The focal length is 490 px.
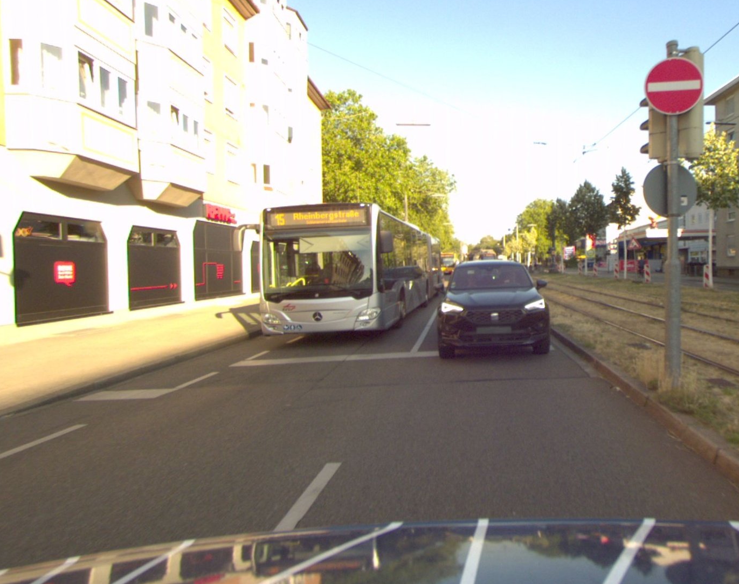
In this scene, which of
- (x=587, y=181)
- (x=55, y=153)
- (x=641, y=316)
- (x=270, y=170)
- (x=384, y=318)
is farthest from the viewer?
(x=587, y=181)

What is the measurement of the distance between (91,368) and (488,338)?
6845 mm

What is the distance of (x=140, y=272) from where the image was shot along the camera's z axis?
1670cm

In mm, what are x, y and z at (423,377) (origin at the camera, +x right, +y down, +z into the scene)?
(901, 1292, 7507)

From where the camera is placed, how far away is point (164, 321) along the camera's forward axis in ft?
55.1

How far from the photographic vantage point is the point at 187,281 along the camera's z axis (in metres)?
19.1

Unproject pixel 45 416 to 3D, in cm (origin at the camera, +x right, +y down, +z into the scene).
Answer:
(-384, 153, 734)

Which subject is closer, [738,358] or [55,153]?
[738,358]

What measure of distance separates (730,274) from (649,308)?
2555 centimetres

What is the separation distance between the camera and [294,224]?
1051 centimetres

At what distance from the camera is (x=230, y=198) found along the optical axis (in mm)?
22400

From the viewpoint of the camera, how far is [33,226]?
508 inches

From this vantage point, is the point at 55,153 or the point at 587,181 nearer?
the point at 55,153

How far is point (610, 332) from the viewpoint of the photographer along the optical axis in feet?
33.4

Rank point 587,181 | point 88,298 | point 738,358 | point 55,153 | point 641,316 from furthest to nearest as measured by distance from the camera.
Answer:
point 587,181 → point 88,298 → point 641,316 → point 55,153 → point 738,358

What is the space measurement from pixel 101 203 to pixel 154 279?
3.09 m

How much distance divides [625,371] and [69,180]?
12.6 metres

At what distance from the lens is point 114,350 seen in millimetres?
11709

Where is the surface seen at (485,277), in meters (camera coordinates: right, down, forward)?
(2.36, -0.29, 9.39)

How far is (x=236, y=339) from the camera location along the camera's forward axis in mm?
12758

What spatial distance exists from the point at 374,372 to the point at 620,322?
7599 millimetres

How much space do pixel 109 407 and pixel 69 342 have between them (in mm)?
6296

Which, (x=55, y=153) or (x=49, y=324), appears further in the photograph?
(x=49, y=324)
